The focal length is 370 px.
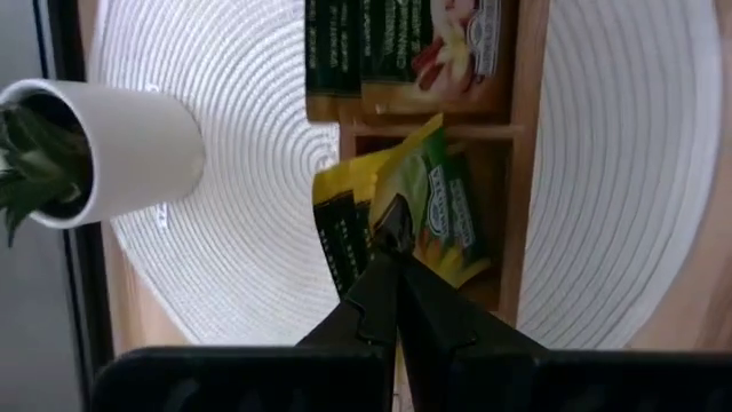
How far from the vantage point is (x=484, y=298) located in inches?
6.19

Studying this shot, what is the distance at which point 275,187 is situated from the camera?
0.229 metres

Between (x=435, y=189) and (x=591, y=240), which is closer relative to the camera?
(x=435, y=189)

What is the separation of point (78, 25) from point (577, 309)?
357 mm

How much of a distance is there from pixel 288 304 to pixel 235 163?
0.098m

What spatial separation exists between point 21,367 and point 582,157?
477 millimetres

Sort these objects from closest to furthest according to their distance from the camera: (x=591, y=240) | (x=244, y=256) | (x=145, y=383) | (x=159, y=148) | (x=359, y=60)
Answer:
(x=145, y=383) → (x=359, y=60) → (x=591, y=240) → (x=159, y=148) → (x=244, y=256)

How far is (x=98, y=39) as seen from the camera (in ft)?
0.805

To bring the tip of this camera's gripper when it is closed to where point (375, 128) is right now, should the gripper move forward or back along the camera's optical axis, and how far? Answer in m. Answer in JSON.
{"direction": "forward", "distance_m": 0.042}

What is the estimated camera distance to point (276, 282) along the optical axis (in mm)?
244

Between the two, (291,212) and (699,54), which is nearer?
(699,54)

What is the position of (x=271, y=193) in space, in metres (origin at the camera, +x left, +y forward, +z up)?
(0.061, 0.231, 0.010)

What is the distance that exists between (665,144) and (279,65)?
0.197 m

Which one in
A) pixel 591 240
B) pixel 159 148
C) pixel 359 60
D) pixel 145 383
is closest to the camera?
pixel 145 383

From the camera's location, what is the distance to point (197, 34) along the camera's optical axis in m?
0.223

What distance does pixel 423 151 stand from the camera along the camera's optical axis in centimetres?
13.9

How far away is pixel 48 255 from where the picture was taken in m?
0.283

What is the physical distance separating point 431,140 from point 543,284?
108mm

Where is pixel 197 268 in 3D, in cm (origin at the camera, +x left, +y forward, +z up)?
(12.2, 26.2, -4.2)

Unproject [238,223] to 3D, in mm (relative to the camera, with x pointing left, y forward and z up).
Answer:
(86, 243, -9)

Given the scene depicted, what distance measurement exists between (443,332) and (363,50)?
109 mm

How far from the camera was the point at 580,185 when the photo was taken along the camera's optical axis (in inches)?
7.03

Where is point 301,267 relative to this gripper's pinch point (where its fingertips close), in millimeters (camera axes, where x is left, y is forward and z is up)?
(53, 126, -18)

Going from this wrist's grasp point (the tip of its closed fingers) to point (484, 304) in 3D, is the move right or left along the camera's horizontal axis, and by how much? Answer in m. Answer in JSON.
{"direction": "right", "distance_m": 0.039}

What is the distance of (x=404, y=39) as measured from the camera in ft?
0.457

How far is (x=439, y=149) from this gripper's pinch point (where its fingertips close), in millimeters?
58

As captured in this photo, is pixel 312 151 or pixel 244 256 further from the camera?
pixel 244 256
